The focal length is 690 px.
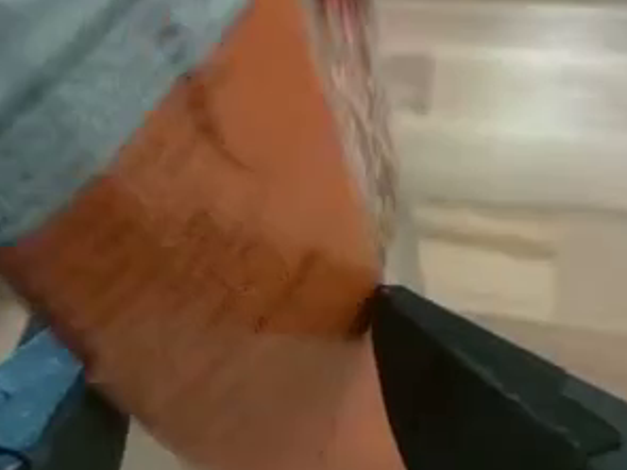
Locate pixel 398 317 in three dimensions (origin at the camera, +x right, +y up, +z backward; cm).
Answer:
(1.1, -1.1, -9.8)

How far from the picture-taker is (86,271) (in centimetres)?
6.5

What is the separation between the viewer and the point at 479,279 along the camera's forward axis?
0.828 ft

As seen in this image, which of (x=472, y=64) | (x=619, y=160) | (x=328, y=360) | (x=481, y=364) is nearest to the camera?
(x=481, y=364)

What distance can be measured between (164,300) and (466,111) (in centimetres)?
24.2

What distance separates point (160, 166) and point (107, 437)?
0.129 feet

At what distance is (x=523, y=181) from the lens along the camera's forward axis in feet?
0.899

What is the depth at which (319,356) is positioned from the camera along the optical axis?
0.108 metres

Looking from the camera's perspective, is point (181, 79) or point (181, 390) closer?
point (181, 79)

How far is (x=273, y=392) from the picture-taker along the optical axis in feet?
0.346

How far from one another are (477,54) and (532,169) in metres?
0.066

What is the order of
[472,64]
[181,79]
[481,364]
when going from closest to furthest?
[181,79]
[481,364]
[472,64]

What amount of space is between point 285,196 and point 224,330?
0.062 ft

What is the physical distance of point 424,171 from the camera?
28.0 cm

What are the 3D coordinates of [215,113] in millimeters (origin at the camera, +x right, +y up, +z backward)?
(-10, 12, -66)

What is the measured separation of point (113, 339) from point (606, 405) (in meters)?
0.050

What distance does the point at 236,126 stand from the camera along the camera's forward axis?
0.225 feet

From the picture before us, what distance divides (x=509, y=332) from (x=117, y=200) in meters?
0.199

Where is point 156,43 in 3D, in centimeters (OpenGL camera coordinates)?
(-1.3, 1.6, -5.6)

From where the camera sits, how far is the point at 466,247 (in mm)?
260

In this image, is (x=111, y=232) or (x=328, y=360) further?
(x=328, y=360)

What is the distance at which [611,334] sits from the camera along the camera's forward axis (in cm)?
23.9
